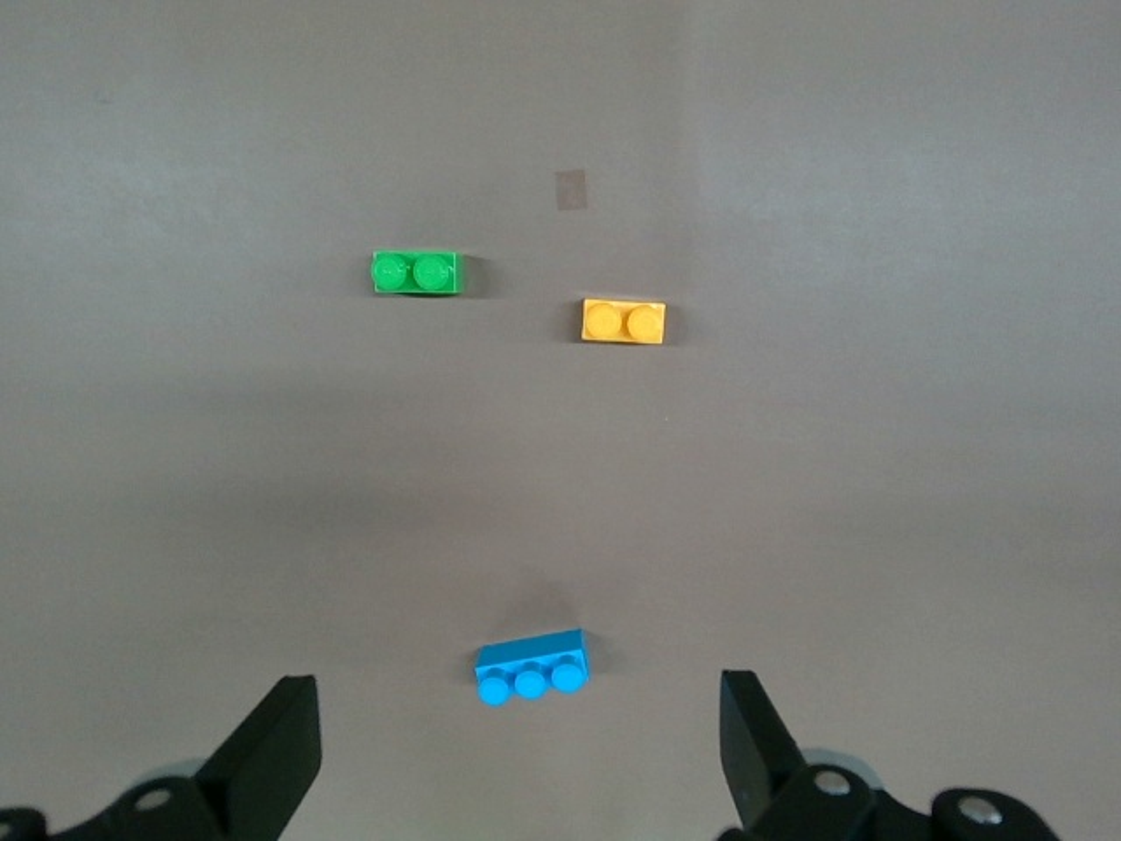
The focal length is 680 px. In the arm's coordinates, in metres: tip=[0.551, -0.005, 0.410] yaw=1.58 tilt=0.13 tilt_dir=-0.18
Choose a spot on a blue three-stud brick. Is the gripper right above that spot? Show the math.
Blue three-stud brick: at (536, 666)
Where the gripper would land: (565, 395)
Error right in the image ≈ -0.029 m
Error up in the image ≈ -0.230 m
Image right, in the arm's axes = (cos(yaw), sin(yaw)) = (cos(1.58), sin(1.58)) = (-0.009, 1.000)
Image up, in the arm's axes = (-sin(yaw), cos(yaw)) = (-1.000, -0.009)
Move = error right · image right + error up · image up = -0.029 · (-0.009, 1.000) + (-0.230) · (-1.000, -0.009) = (0.230, -0.027) m
Target = tip + move = (0.551, -0.005) + (0.230, -0.027) = (0.781, -0.032) m
Length of the move = √(0.230² + (-0.027)²) = 0.232 m
Lined up (within 0.02 m)? 0.232 ≥ 0.02, so no
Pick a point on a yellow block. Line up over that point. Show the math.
Yellow block: at (624, 319)
Where the gripper would land: (565, 395)
Error right in the image ≈ 0.049 m
Error up in the image ≈ 0.065 m
Image right, in the arm's axes = (cos(yaw), sin(yaw)) = (cos(1.58), sin(1.58)) = (-0.009, 1.000)
Image up, in the arm's axes = (-sin(yaw), cos(yaw)) = (-1.000, -0.009)
Move = error right · image right + error up · image up = 0.049 · (-0.009, 1.000) + 0.065 · (-1.000, -0.009) = (-0.065, 0.048) m
Target = tip + move = (0.551, -0.005) + (-0.065, 0.048) = (0.486, 0.043) m
Length of the move = √((-0.065)² + 0.048²) = 0.081 m
Already lined up (within 0.02 m)? 0.081 ≥ 0.02, so no
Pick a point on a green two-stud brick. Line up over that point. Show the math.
Green two-stud brick: at (415, 272)
Where the gripper would land: (565, 395)
Error right in the image ≈ -0.107 m
Error up in the image ≈ 0.103 m
Image right, in the arm's axes = (cos(yaw), sin(yaw)) = (cos(1.58), sin(1.58)) = (-0.009, 1.000)
Image up, in the arm's axes = (-sin(yaw), cos(yaw)) = (-1.000, -0.009)
Move = error right · image right + error up · image up = -0.107 · (-0.009, 1.000) + 0.103 · (-1.000, -0.009) = (-0.102, -0.108) m
Target = tip + move = (0.551, -0.005) + (-0.102, -0.108) = (0.449, -0.113) m
Length of the move = √((-0.102)² + (-0.108)²) = 0.149 m
Already lined up (within 0.02 m)? 0.149 ≥ 0.02, so no
